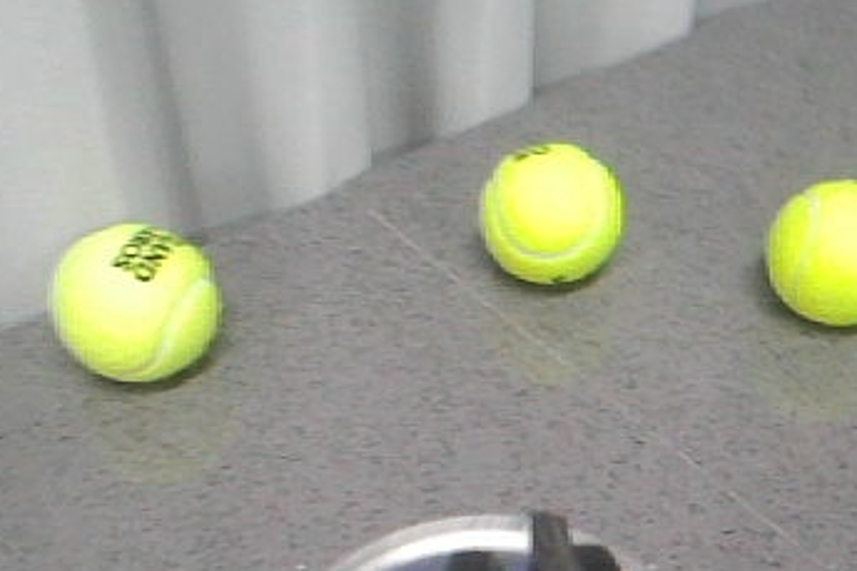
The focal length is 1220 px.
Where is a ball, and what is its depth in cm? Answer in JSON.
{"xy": [135, 300], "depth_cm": 49.5}
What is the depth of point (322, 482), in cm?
49.9
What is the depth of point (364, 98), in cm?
63.9
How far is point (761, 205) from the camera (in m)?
0.657
